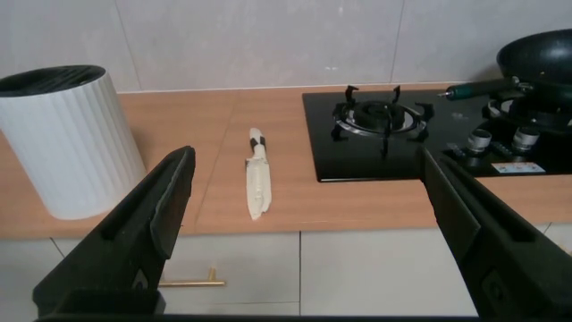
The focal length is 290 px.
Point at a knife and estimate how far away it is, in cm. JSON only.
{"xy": [259, 193], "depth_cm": 45.6}
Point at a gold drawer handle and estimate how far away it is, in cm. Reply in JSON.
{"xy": [211, 282], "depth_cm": 50.8}
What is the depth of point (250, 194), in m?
0.459
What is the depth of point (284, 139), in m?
0.617
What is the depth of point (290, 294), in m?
0.576
